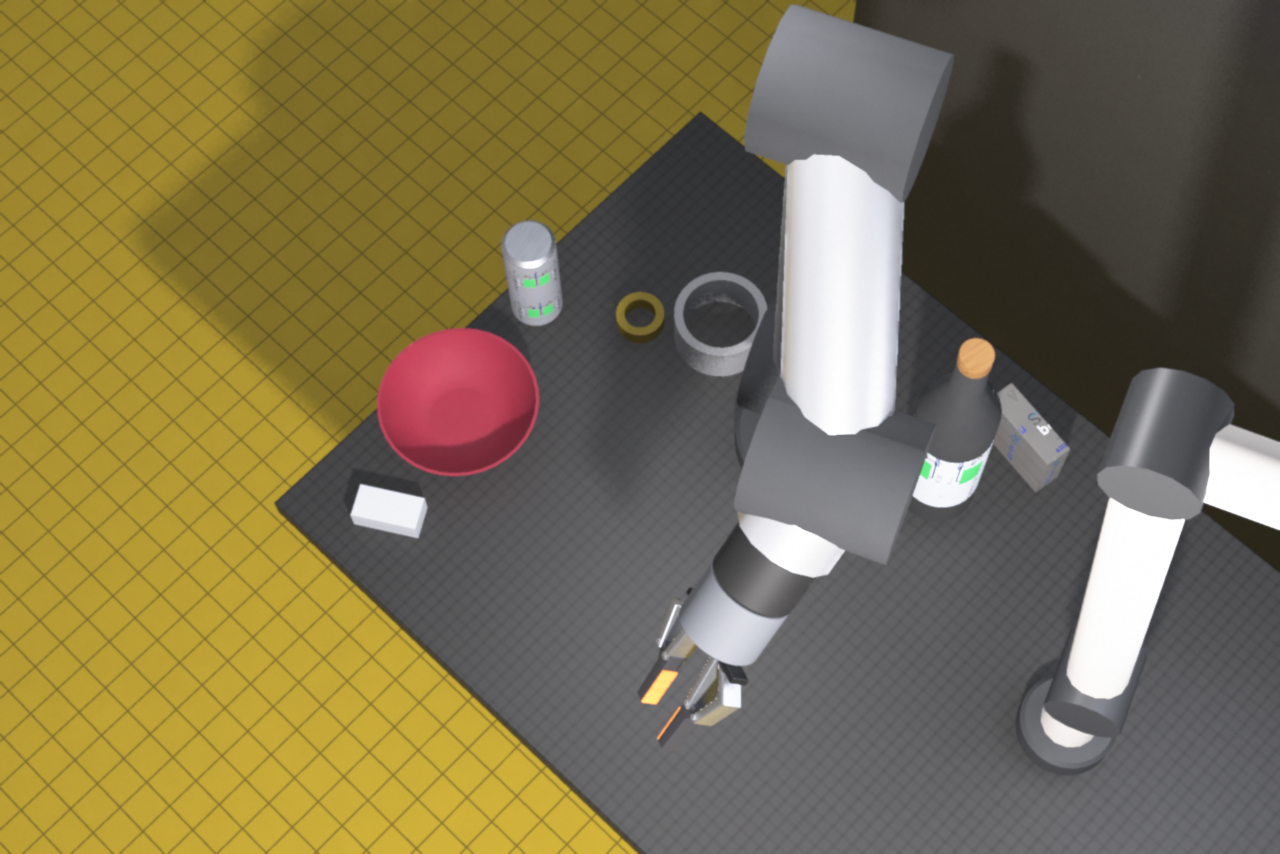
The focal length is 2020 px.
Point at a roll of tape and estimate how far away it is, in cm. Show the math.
Position in the image: (707, 294)
Edges: (696, 369), (733, 274)
Apparent size = √((733 - 696)² + (369 - 274)²) = 102 px
True size ≈ 10.4 cm
Distance = focal length · true size / apparent size = 2020 · 10.4 / 102 = 206.0 cm
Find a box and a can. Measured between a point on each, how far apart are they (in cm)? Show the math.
Box: pixel (389, 511), depth ≈ 196.0 cm
Can: pixel (532, 272), depth ≈ 195.6 cm
Difference across the image ≈ 27.1 cm
Depth difference = 196.0 - 195.6 = 0.4 cm
Distance = √(difference across the image² + depth difference²) = √(27.1² + 0.4²) = 27.1 cm
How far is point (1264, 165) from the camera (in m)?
1.992
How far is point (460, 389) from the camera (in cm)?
203.6
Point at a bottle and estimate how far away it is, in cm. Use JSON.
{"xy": [957, 433], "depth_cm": 179.3}
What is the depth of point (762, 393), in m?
1.823
